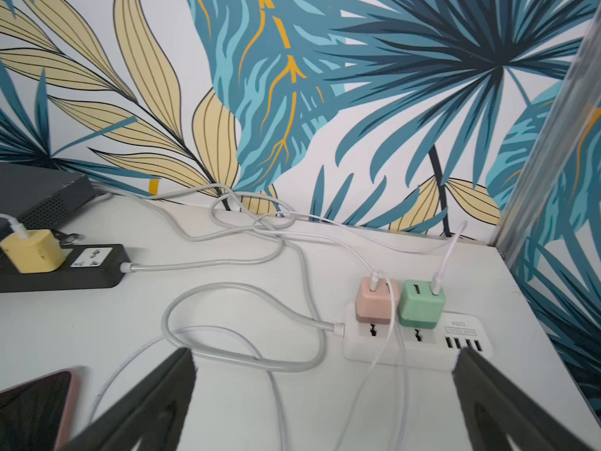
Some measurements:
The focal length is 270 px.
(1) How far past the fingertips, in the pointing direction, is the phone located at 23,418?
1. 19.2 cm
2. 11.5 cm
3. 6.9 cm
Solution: 3
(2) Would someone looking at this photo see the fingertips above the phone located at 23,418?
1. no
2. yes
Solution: 2
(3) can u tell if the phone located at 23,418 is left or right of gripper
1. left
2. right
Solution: 1
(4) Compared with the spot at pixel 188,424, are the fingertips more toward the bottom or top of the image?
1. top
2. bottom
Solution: 1
